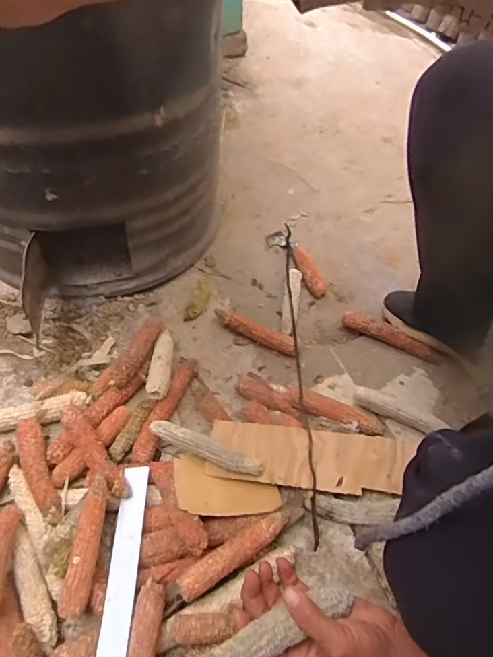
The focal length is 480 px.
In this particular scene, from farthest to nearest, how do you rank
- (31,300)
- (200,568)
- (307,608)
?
(31,300) → (200,568) → (307,608)

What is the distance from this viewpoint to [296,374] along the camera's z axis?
71.5 centimetres

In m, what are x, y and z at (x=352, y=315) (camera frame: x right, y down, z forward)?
(0.168, -0.021, 0.762)

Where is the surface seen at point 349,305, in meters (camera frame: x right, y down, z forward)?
(0.174, -0.039, 0.815)

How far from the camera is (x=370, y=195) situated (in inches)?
37.38

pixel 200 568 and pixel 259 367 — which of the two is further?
pixel 259 367

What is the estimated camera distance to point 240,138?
3.453 feet

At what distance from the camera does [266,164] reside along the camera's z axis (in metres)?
1.002

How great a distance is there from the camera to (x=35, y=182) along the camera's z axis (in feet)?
1.967

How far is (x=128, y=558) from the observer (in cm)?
53.3

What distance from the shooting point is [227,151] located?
1.032 meters

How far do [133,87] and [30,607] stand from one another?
1.915ft

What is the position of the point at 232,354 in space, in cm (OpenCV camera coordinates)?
(-2.2, 4.0, 73.6)

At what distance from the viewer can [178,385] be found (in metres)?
0.675

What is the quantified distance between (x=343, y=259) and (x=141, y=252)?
13.90 inches

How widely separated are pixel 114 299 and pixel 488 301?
54.0cm

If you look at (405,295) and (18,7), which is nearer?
(18,7)

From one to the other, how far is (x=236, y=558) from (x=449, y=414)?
363 millimetres

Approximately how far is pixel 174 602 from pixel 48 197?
0.500 metres

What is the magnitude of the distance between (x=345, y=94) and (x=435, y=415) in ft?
2.733

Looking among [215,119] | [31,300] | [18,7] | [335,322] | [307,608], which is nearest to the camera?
[18,7]

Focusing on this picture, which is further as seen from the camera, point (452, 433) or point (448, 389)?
point (448, 389)

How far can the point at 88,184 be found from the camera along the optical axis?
2.020 feet
